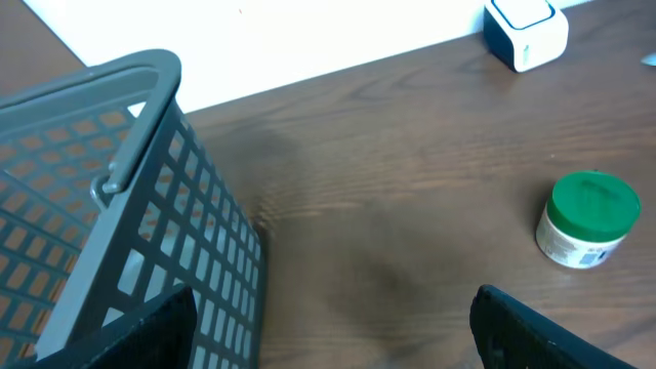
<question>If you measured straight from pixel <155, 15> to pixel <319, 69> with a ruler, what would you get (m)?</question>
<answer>0.324 m</answer>
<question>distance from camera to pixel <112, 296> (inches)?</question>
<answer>6.8 in</answer>
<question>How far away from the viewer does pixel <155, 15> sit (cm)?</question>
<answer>61.4 cm</answer>
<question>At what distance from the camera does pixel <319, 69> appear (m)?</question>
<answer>0.704 m</answer>
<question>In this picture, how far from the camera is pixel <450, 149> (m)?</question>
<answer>0.490 m</answer>
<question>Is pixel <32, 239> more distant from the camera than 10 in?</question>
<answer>yes</answer>
